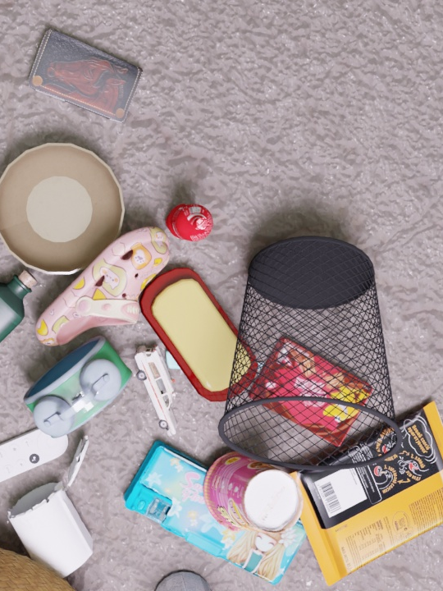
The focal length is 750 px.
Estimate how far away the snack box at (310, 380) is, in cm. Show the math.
Edges: (263, 364), (356, 417)
True size across the line of sight ≈ 13.5 cm
Apparent size = √((356 − 263)² + (417 − 364)²) = 107 px
Depth = focal length × true size / apparent size = 750 × 13.5 / 107 = 94.6 cm
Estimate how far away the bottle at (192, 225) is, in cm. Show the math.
Edges: (165, 222), (213, 222)
True size across the line of sight ≈ 5.5 cm
Apparent size = 213 − 165 = 48 px
Depth = focal length × true size / apparent size = 750 × 5.5 / 48 = 85.9 cm
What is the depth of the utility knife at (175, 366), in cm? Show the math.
Edges: (164, 353), (249, 364)
True size across the line of sight ≈ 10.8 cm
Apparent size = √((249 − 164)² + (364 − 353)²) = 86 px
Depth = focal length × true size / apparent size = 750 × 10.8 / 86 = 94.2 cm
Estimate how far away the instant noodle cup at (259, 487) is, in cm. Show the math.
Edges: (203, 495), (301, 495)
True size across the line of sight ≈ 11.5 cm
Apparent size = 301 − 203 = 98 px
Depth = focal length × true size / apparent size = 750 × 11.5 / 98 = 88.0 cm
